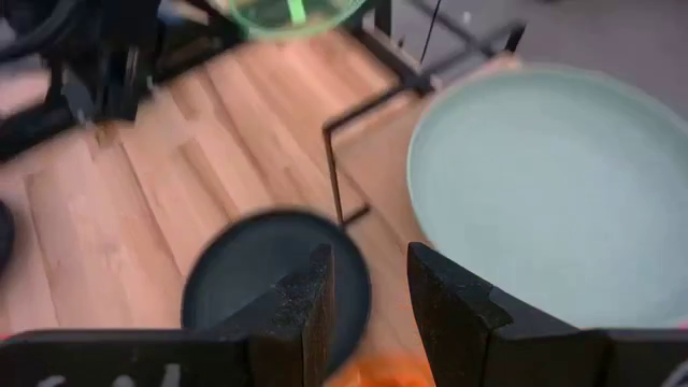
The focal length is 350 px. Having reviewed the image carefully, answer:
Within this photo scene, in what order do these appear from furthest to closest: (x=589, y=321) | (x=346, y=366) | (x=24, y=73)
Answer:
(x=24, y=73) → (x=346, y=366) → (x=589, y=321)

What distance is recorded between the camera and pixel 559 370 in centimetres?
4.5

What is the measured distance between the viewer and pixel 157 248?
1.379ft

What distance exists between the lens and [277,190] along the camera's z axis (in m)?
0.447

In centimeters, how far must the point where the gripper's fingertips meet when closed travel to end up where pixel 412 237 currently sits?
14.2

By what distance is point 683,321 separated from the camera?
0.180 m

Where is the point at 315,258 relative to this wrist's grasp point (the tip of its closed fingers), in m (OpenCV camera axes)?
(-0.017, -0.002, -0.016)

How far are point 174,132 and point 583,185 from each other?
0.497 metres

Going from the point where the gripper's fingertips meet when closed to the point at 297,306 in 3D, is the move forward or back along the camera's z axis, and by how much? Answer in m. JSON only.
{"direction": "back", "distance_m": 0.044}

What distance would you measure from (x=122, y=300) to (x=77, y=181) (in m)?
0.200

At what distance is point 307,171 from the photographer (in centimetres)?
45.7

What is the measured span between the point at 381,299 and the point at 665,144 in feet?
0.883

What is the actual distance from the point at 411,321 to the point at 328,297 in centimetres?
30.1

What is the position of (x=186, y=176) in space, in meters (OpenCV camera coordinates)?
(-0.208, -0.026, 0.467)

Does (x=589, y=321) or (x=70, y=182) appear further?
(x=70, y=182)

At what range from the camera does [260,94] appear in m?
0.530

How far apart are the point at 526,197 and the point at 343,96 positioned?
0.332 m

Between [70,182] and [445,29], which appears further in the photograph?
[445,29]

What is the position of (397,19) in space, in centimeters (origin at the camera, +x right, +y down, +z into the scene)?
(31.0, -97.9, 193.0)

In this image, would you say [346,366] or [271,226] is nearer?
[346,366]

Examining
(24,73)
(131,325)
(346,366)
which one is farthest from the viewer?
(24,73)

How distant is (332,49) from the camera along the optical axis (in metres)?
0.565

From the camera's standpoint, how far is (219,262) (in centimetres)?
39.2

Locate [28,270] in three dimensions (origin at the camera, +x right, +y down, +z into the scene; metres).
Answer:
(-0.379, 0.090, 0.419)

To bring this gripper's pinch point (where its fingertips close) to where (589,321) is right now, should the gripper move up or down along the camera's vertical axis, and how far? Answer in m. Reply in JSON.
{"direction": "down", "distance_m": 0.054}

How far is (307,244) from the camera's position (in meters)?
0.399
